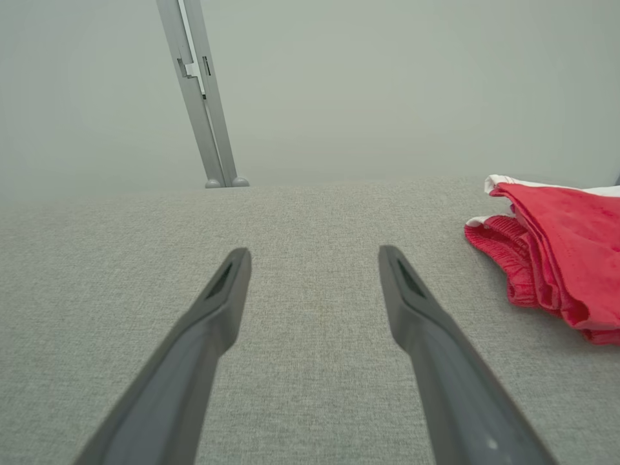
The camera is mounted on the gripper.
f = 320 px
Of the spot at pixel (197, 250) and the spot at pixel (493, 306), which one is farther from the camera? spot at pixel (197, 250)
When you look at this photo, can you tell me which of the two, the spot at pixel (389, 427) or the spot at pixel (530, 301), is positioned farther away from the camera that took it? spot at pixel (530, 301)
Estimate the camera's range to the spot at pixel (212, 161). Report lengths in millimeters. 746
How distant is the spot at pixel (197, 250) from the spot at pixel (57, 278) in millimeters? 128
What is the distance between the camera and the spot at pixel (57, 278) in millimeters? 282
